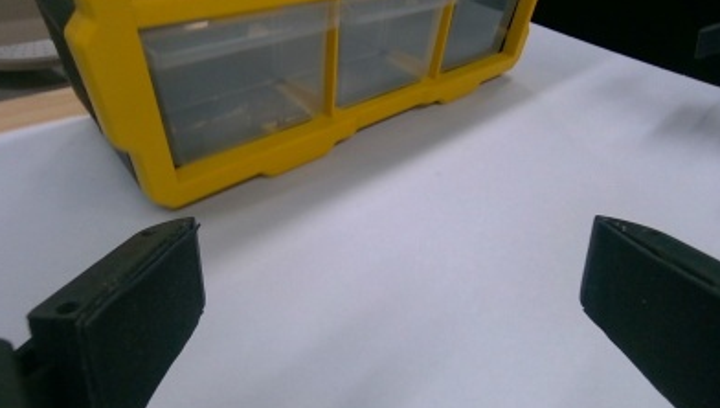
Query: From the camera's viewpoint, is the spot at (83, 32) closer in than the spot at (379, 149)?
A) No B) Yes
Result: B
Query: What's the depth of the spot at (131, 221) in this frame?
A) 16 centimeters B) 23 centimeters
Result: B
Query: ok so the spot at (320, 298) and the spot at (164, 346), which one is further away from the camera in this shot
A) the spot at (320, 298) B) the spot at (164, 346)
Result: A
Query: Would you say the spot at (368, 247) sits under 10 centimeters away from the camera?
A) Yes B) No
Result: B
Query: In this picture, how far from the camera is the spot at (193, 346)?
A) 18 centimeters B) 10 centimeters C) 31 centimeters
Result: A
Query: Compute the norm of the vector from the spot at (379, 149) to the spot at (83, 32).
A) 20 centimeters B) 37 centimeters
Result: A
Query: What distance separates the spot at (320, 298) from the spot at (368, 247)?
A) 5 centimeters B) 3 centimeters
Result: A
